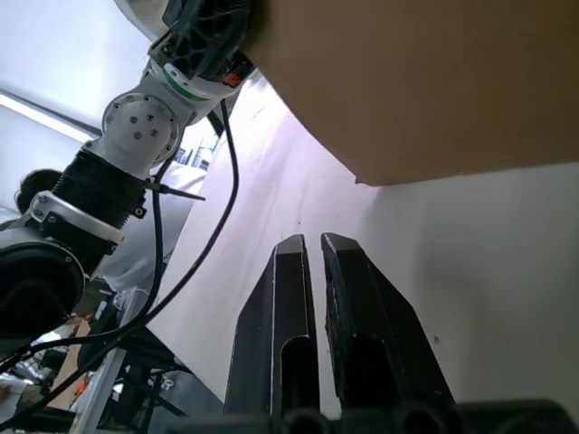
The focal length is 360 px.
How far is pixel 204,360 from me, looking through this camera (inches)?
The depth is 12.3 inches.
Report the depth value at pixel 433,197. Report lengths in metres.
Roughly 0.172 metres.
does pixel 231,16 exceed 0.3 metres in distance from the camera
Nope
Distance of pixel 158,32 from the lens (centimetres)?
That's 19.9 centimetres.
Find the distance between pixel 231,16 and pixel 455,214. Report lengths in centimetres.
The distance is about 12.6 centimetres.
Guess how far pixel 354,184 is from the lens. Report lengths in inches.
Approximately 9.2 inches.
